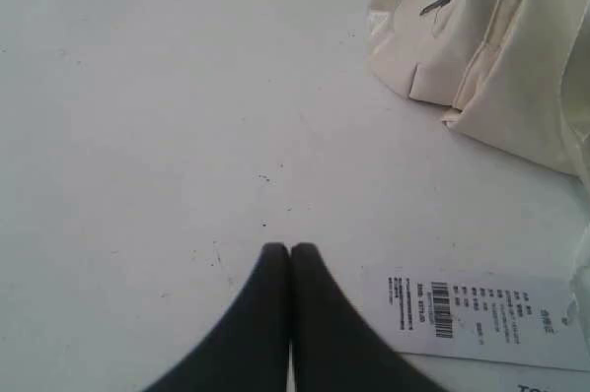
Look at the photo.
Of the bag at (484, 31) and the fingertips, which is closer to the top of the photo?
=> The bag at (484, 31) is nearer the top of the photo than the fingertips.
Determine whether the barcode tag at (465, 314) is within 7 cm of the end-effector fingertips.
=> no
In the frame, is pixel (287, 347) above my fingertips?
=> No.
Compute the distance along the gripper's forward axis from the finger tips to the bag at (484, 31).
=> Approximately 0.216 m.
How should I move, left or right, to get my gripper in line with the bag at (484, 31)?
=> Right, no doubt.
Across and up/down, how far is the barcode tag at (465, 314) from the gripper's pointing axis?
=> Move 0.089 m to the right and 0.091 m down.
